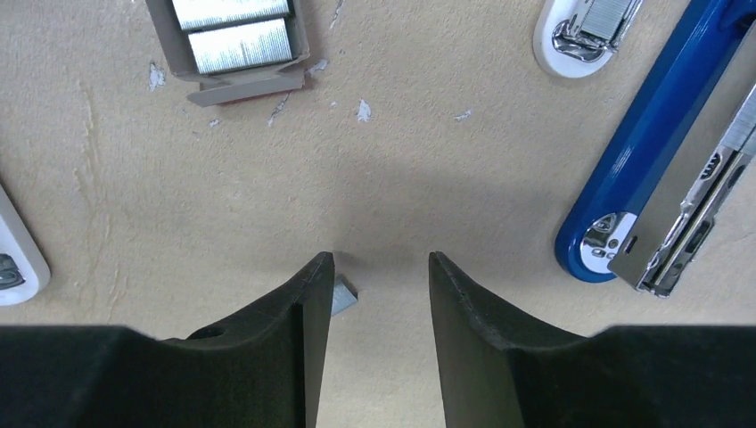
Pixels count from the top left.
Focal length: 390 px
Question: How far back from the lens is the blue stapler at column 681, row 151?
Options: 0.06 metres | 0.13 metres | 0.09 metres
Answer: 0.13 metres

Question: State the lateral offset of the blue stapler at column 681, row 151 with respect to the gripper tips.
Options: 0.11 metres to the left | 0.11 metres to the right
Answer: 0.11 metres to the right

